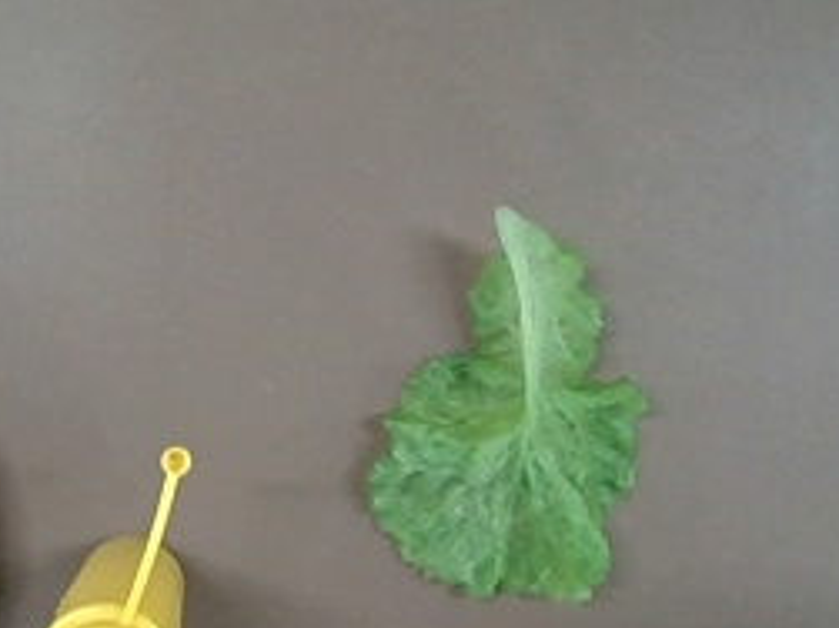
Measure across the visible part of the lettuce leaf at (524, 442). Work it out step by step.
Real size ~ 13.8 cm
Edges: (448, 583), (601, 304)
Size in pixels = sqrt((601 - 448)**2 + (583 - 304)**2) = 318 px
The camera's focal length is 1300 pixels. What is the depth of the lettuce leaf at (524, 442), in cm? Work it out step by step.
Distance from the camera = focal length * real size / size in pixels = 1300 * 13.8 / 318 = 56.4 cm
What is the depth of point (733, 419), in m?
0.575
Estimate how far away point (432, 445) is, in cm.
56.1
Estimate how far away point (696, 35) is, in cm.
55.7
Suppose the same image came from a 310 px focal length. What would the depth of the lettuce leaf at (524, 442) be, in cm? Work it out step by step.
Distance from the camera = focal length * real size / size in pixels = 310 * 13.8 / 318 = 13.5 cm
